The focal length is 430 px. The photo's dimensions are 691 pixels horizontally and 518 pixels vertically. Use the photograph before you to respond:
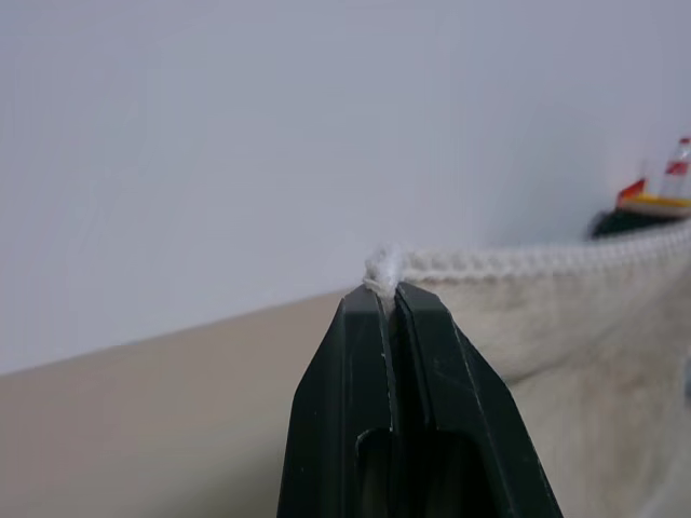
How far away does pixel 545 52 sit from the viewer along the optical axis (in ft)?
2.66

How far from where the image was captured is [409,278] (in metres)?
0.11

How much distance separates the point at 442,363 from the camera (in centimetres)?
6.6

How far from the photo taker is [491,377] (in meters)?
0.07

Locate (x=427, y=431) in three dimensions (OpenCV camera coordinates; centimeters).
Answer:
(1.1, 2.3, 5.8)

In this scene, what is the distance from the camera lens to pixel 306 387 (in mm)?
65

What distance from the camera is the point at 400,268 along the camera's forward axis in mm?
100

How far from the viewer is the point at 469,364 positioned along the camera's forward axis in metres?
0.07

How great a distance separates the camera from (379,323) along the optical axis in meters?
0.07

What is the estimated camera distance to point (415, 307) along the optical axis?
79 millimetres
